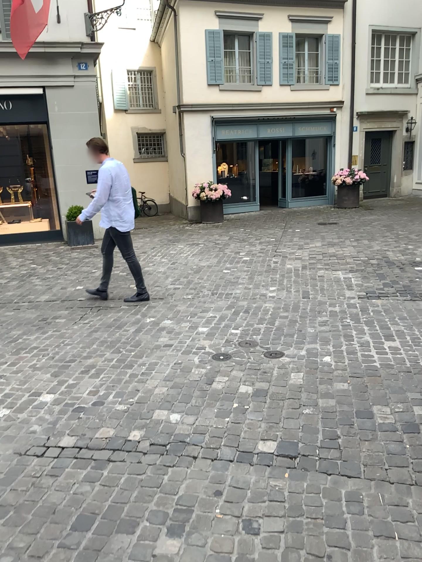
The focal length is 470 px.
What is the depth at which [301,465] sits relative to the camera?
96.7 inches

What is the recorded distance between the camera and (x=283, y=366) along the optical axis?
139 inches

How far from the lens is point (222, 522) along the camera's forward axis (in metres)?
2.07

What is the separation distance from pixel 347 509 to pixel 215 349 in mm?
1944

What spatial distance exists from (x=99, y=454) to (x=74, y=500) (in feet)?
1.24

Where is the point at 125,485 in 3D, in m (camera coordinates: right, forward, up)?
(-0.43, 2.36, -1.06)

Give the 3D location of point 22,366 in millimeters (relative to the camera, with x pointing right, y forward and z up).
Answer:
(-1518, 3785, -742)

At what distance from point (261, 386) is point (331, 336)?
3.59 ft

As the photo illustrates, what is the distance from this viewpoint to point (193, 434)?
9.08 feet

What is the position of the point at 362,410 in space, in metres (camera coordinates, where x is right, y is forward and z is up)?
(0.95, 2.90, -0.84)

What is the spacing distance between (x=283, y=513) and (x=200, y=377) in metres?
1.42

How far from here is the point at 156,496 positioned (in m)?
2.27

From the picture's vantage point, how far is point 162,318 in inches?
187

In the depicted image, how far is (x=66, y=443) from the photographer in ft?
9.02

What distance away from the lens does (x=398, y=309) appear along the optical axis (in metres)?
4.62

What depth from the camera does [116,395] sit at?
10.7ft

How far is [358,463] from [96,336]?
267 cm
